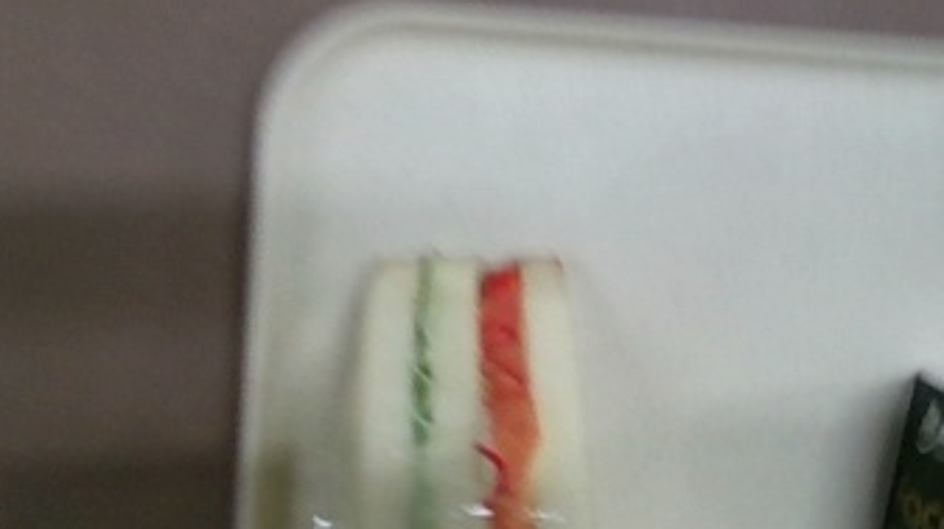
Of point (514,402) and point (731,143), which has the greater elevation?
Point (514,402).

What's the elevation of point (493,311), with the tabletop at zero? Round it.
4 cm.

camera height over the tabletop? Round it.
29 cm.

